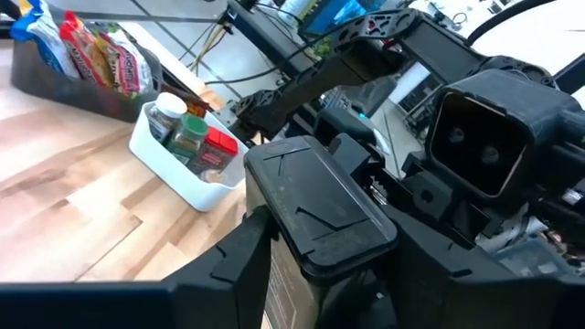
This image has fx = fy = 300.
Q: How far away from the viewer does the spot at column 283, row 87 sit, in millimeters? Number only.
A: 570
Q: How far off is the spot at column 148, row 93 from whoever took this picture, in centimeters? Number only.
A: 49.9
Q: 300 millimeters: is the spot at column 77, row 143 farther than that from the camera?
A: yep
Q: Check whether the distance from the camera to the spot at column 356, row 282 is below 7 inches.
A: yep
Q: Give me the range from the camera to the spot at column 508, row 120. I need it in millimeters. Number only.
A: 123
